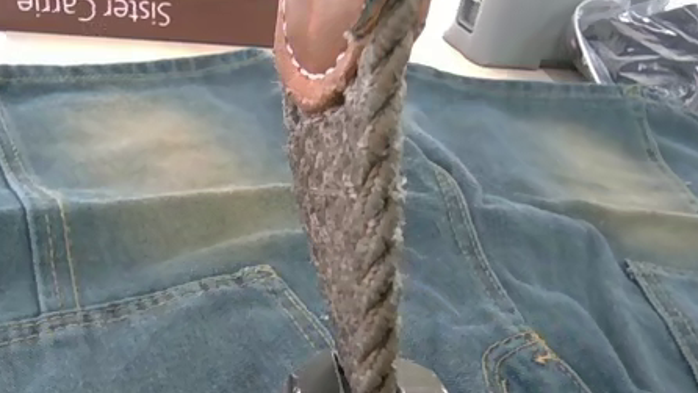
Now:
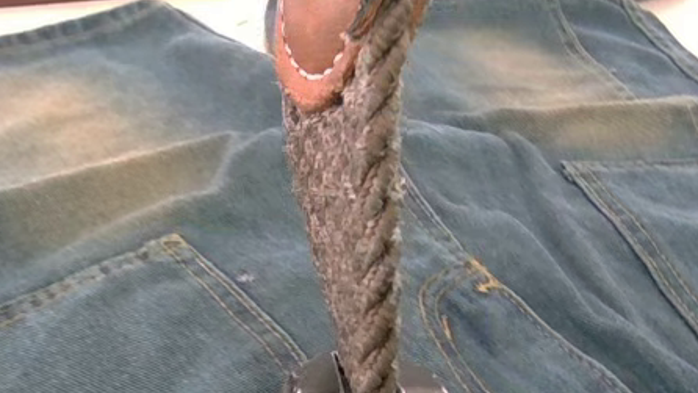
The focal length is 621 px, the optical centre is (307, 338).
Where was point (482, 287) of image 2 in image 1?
[540, 358]
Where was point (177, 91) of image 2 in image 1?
[277, 137]
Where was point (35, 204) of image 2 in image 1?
[146, 218]
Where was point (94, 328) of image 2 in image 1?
[190, 338]
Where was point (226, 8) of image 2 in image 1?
hidden
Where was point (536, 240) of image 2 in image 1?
[594, 325]
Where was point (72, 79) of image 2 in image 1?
[184, 111]
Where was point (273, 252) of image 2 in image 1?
hidden
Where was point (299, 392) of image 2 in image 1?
on the gripper
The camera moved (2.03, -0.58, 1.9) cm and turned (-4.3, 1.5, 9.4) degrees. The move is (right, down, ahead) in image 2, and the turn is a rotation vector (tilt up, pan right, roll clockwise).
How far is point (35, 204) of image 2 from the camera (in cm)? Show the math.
In image 1: (146, 218)
Lens distortion: small
Without the rotation = (146, 218) rotated by (4.3, -1.5, -9.4) degrees = (104, 198)
Disparity in x = 104 - 35 = 69 px
Pixels from centre = 104 - 307 = -203 px
Depth = (focal length * move right - pixels from centre * move ahead) / disparity = (621 * 2.03 - (-203) * 1.9) / 69 = (1260.63 - (-385.7)) / 69 = 1646.33 / 69 = 23.9 cm
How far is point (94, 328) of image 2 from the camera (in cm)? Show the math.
In image 1: (190, 338)
Lens distortion: small
Without the rotation = (190, 338) rotated by (4.3, -1.5, -9.4) degrees = (171, 312)
Disparity in x = 171 - 94 = 77 px
Pixels from centre = 171 - 307 = -136 px
Depth = (focal length * move right - pixels from centre * move ahead) / disparity = (621 * 2.03 - (-136) * 1.9) / 77 = (1260.63 - (-258.4)) / 77 = 1519.03 / 77 = 19.7 cm
